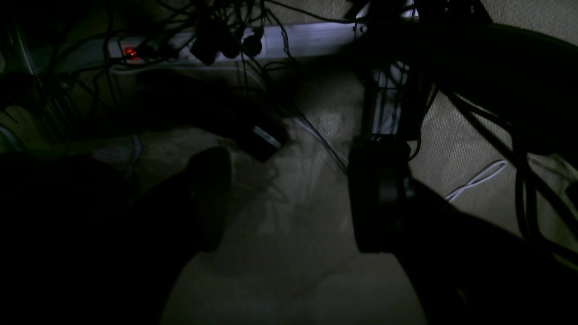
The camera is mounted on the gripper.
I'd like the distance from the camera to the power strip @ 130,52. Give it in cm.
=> The camera is 49.5 cm from the power strip @ 130,52.
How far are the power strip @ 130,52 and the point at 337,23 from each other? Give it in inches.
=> Somewhere around 16.6 in.
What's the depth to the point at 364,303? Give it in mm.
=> About 1055 mm.
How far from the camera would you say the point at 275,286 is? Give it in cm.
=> It's 102.0 cm away.
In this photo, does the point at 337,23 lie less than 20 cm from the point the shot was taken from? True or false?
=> false
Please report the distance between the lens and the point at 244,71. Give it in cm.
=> That's 55.3 cm.
